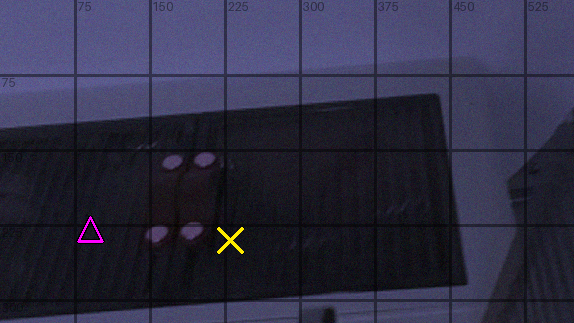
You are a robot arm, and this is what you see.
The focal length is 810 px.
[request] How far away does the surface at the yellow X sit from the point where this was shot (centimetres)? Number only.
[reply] 55.0
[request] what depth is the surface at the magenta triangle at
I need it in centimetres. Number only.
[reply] 58.5
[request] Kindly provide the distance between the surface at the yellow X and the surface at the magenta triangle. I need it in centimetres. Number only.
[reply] 10.4
